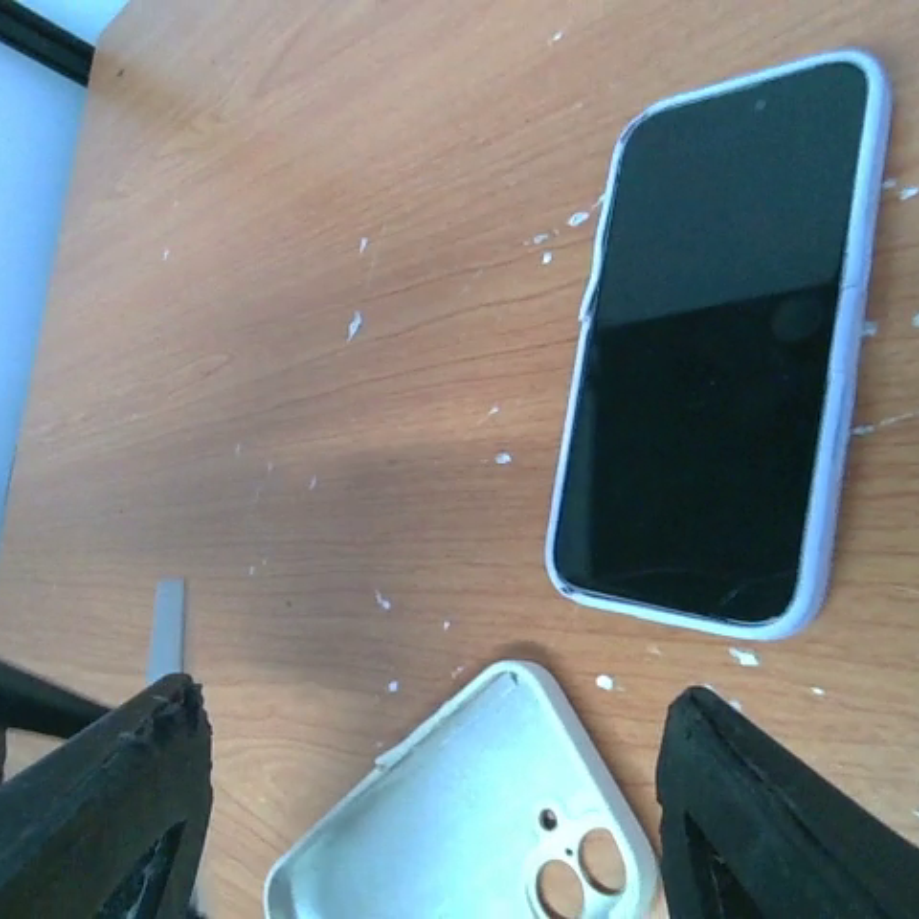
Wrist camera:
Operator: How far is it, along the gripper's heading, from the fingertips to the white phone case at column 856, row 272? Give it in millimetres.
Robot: 108 mm
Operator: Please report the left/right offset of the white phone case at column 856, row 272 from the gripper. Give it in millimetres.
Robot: right: 99 mm
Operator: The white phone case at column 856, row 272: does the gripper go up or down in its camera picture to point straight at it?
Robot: up
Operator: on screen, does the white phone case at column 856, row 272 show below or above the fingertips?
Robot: above
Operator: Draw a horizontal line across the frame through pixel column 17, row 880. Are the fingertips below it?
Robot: no
